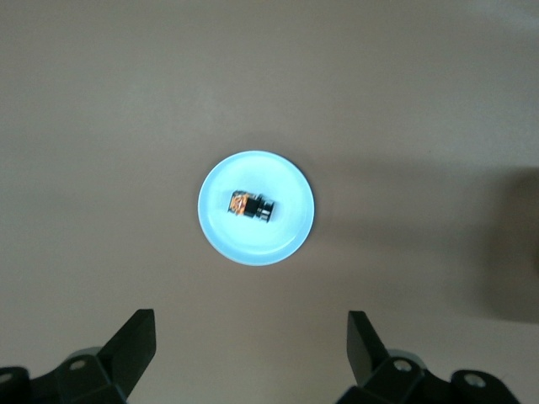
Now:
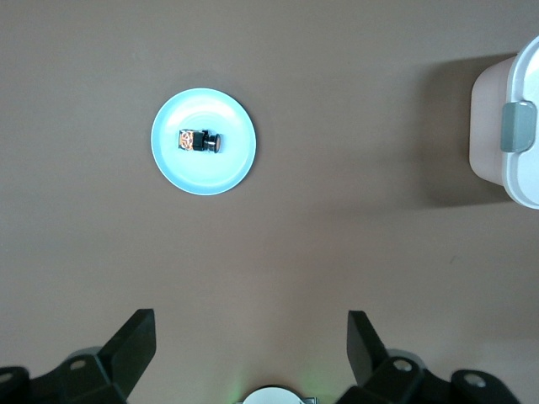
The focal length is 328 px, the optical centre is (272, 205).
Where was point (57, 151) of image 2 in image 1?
[95, 189]
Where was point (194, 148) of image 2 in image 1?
[244, 214]
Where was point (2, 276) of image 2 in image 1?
[8, 307]
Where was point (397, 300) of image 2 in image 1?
out of view
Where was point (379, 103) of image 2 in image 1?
[454, 200]
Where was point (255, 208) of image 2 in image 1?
[297, 285]
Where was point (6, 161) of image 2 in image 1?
[38, 189]
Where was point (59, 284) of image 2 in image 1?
[67, 326]
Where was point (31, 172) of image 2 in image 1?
[62, 204]
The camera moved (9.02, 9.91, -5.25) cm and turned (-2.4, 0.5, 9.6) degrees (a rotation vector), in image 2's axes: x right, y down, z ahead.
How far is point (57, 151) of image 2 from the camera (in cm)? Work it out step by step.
Same point in image 1: (95, 189)
Lens distortion: small
Corrected for the turn = (95, 189) rotated by (2.4, -0.5, -9.6) degrees = (90, 205)
Shift in y = 205 - 151 = 54 px
Pixels from centre = 205 - 205 = 0 px
Depth = (focal length * move down - pixels from centre * move ahead) / shift = (328 * 9.91 - 0 * (-5.25)) / 54 = (3250.48 - 0) / 54 = 3250.48 / 54 = 60.2 cm
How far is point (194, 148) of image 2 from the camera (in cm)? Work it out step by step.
Same point in image 1: (244, 214)
Lens distortion: small
Corrected for the turn = (244, 214) rotated by (2.4, -0.5, -9.6) degrees = (242, 205)
Shift in y = 205 - 148 = 57 px
Pixels from centre = 205 - 205 = 0 px
Depth = (focal length * move down - pixels from centre * move ahead) / shift = (328 * 9.91 - 0 * (-5.25)) / 57 = (3250.48 - 0) / 57 = 3250.48 / 57 = 57.0 cm
